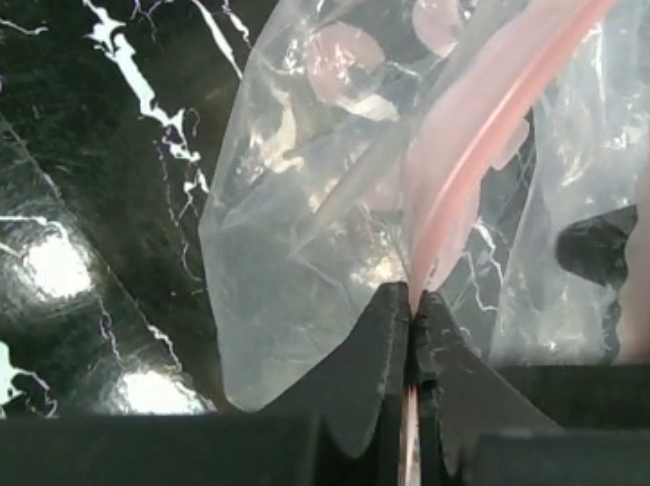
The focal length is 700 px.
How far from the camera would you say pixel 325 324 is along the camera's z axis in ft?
0.904

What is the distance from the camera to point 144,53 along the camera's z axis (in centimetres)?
25.3

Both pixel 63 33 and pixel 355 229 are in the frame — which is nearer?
pixel 63 33

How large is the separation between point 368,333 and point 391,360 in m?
0.013

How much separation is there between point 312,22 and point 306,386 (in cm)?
21.6

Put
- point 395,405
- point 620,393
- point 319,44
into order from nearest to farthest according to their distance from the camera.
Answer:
point 395,405 < point 620,393 < point 319,44

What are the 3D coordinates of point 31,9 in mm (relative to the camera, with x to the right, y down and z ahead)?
(-94, -76, 238)

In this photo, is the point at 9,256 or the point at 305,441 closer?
the point at 305,441

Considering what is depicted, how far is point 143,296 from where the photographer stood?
250 mm

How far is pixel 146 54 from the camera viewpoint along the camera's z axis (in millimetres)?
254

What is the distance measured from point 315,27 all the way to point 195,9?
0.048 m

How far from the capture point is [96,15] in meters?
0.247

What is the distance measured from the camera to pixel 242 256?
0.869ft

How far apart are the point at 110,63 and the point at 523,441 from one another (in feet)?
0.792

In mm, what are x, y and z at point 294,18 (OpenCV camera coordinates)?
(-12, -89, 278)

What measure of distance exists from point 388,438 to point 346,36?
0.233 m

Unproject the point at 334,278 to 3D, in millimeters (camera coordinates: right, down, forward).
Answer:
(4, 14, 275)

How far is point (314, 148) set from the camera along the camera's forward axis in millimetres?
276

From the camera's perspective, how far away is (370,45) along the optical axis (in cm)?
28.7

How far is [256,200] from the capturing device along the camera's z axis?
268 mm

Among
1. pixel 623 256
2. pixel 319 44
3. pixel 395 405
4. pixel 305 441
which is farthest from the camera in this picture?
pixel 319 44

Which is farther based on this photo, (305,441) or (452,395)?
(452,395)

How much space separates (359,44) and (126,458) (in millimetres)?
268
